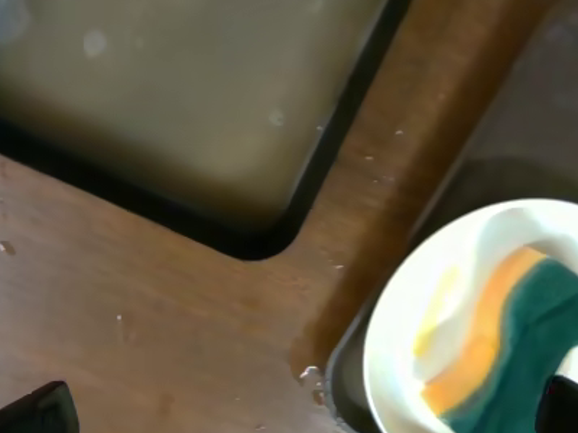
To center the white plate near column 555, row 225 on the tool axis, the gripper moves 15 cm to the right and 4 cm down.
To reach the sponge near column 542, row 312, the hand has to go right.
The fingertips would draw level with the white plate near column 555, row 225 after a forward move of 18 cm.
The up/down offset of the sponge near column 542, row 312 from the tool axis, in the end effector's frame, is 8 cm down.
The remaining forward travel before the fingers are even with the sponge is 14 cm.
